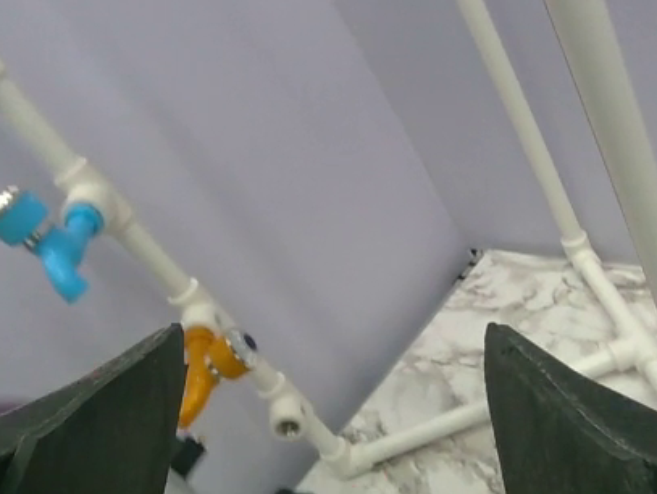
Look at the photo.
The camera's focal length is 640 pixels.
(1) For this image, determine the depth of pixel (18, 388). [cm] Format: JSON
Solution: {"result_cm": 61.9}
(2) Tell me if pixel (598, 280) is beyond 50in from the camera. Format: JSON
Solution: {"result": false}
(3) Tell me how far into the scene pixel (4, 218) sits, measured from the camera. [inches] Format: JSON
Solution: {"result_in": 16.9}
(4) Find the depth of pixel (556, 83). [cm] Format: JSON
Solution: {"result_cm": 67.9}
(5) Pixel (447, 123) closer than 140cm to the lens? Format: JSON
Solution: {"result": true}
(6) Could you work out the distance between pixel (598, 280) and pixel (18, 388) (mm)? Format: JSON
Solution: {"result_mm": 652}
